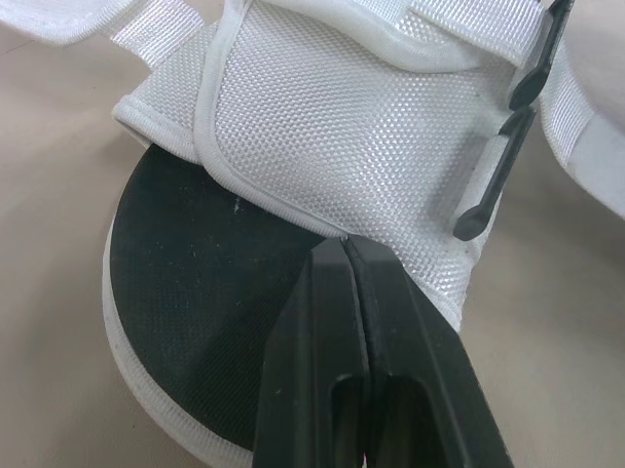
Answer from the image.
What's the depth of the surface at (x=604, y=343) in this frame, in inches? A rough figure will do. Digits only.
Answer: 4
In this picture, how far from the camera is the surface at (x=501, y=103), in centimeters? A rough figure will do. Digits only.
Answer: 10
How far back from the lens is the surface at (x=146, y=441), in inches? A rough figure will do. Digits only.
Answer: 3
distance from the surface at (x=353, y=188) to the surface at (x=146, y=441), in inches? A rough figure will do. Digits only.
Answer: 3
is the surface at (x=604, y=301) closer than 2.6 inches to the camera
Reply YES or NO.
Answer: NO
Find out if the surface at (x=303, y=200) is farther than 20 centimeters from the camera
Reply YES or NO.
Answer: NO
